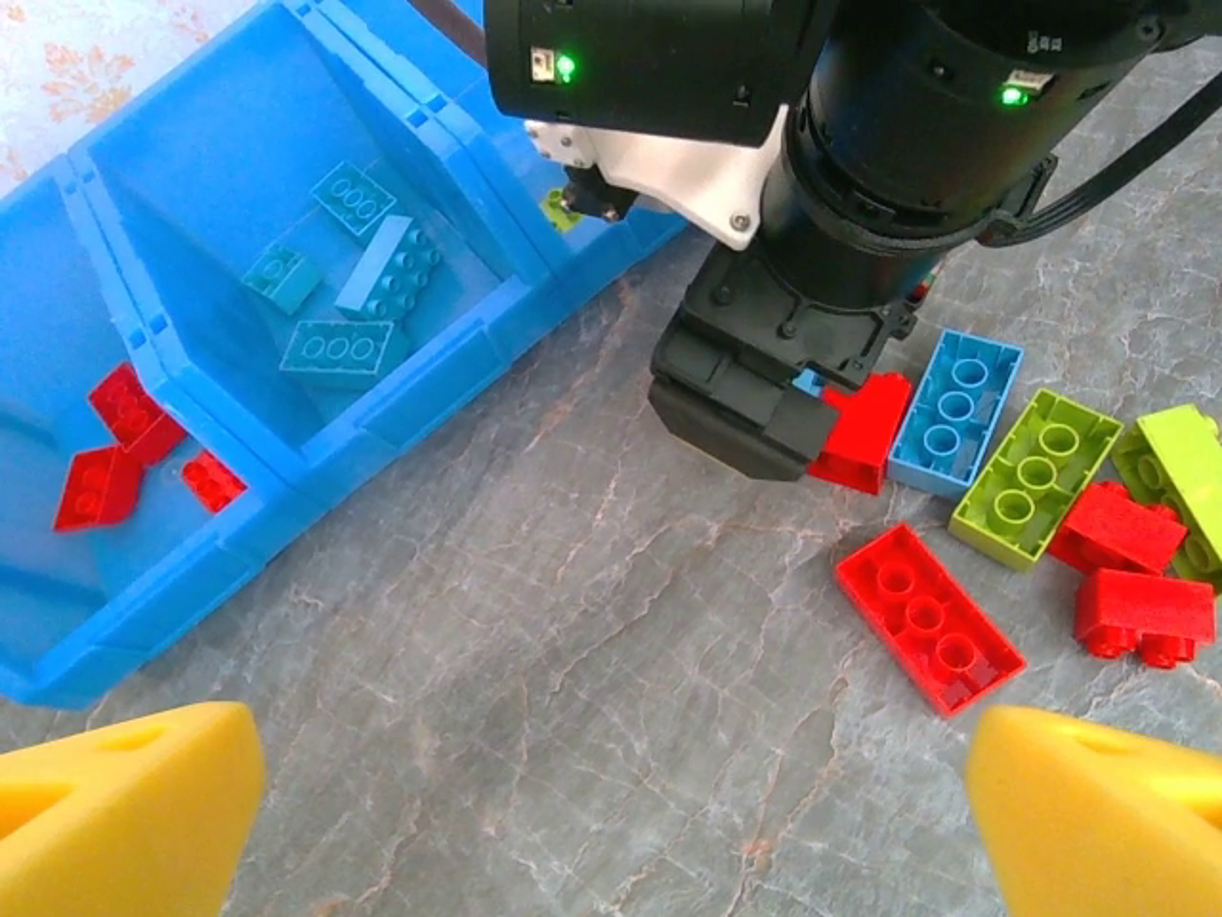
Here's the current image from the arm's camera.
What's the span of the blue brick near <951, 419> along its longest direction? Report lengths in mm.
65
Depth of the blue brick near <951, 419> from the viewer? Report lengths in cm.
28.9
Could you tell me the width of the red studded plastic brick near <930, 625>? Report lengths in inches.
1.3
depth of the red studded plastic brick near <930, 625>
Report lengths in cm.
26.8
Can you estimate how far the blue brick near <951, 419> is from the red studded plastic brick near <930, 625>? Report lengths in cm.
8.0
